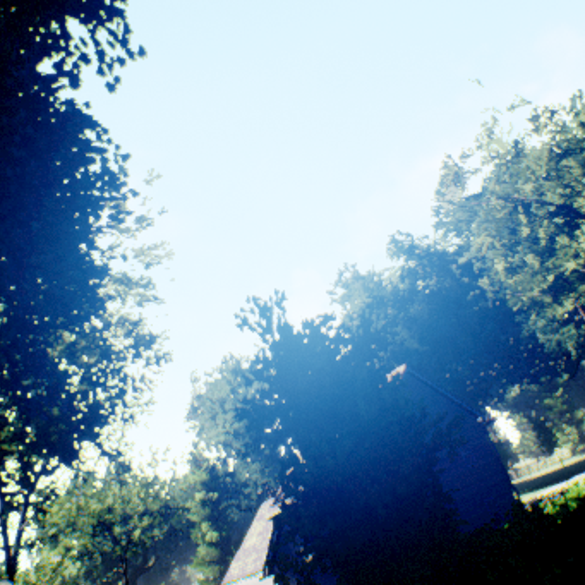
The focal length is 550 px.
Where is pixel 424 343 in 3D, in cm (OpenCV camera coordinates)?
(1680, 616, 7139)

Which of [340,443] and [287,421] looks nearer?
[340,443]

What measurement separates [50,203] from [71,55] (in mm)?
3706

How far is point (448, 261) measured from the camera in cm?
7467

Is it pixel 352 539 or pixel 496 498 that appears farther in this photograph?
pixel 496 498

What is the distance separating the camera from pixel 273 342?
39.3ft

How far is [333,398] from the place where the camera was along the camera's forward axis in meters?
11.9

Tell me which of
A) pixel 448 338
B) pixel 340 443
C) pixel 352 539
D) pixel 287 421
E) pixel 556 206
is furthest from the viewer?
pixel 448 338

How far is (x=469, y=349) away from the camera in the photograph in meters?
75.9

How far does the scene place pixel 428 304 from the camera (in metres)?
75.0

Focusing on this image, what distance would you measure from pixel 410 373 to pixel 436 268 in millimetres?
42762

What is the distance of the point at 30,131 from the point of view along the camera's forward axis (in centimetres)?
1148

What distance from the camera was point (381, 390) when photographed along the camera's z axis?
35.2 feet

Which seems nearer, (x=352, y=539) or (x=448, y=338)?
(x=352, y=539)

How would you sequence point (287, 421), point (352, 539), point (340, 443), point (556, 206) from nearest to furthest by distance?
1. point (352, 539)
2. point (340, 443)
3. point (287, 421)
4. point (556, 206)

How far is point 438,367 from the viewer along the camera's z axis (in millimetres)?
77290

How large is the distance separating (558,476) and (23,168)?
79.0m

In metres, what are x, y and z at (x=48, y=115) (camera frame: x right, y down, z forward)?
(-6.00, -4.37, 13.05)

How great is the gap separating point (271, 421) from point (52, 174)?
7732 millimetres

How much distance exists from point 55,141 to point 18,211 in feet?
6.37

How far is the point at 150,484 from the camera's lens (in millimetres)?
79658

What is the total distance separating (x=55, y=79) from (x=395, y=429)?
1067cm

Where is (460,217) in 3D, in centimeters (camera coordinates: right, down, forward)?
(2308, -1059, 7452)
